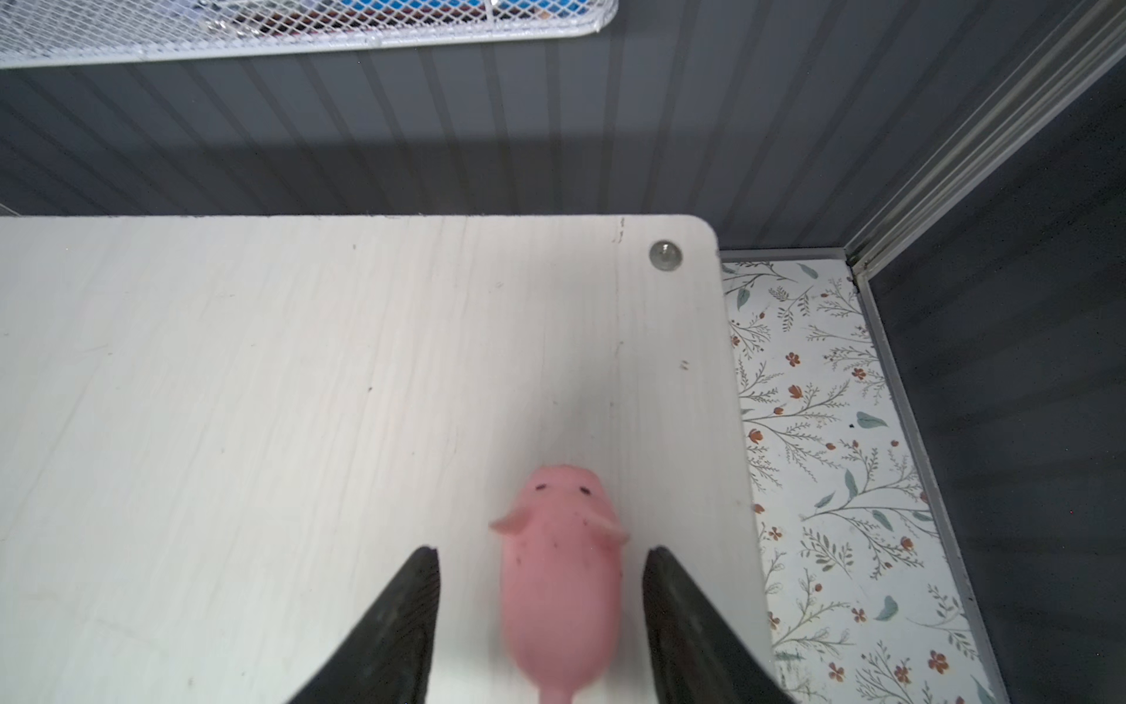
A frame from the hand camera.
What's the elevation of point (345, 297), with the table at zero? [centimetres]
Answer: Its height is 0.0 centimetres.
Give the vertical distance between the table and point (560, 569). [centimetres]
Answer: Its height is 2.6 centimetres.
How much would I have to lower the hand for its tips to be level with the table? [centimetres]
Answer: The tips are 2.1 centimetres up.
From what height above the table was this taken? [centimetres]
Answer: It's 12.8 centimetres up.
